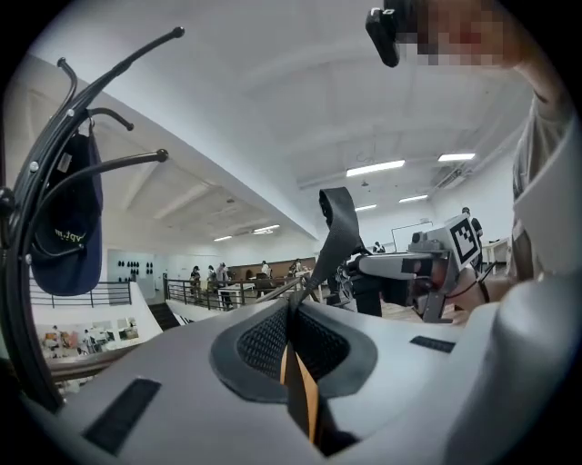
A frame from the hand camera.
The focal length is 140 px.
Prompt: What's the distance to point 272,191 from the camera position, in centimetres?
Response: Its depth is about 199.8 centimetres.

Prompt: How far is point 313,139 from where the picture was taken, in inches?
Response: The camera is 97.5 inches from point 313,139.

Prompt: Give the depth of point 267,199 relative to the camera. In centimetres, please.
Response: I'd say 178.6 centimetres.

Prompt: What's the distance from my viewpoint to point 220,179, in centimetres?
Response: I'd estimate 114.9 centimetres.

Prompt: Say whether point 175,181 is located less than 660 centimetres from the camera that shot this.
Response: yep

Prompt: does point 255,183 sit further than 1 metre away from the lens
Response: yep

